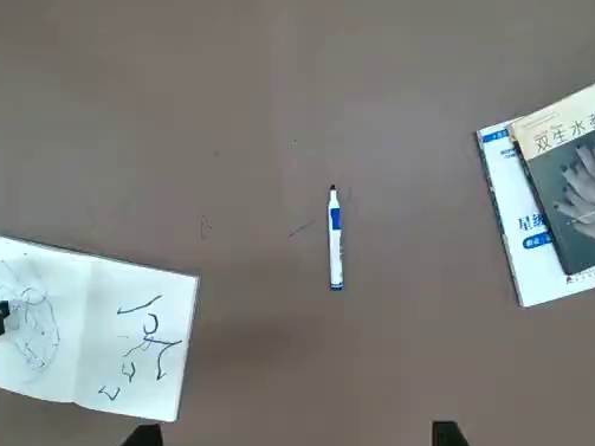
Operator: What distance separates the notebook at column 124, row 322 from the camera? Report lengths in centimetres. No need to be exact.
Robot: about 62 cm
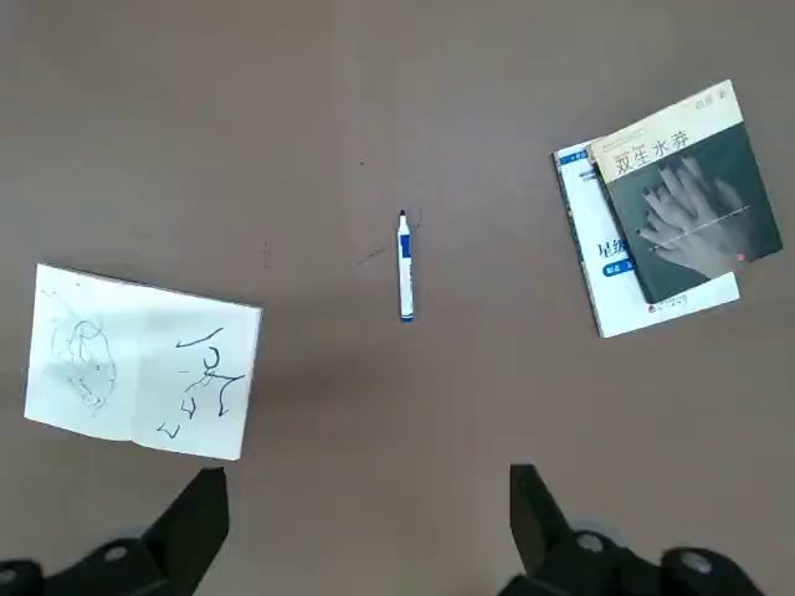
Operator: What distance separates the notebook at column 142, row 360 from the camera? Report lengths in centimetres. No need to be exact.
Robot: about 62 cm
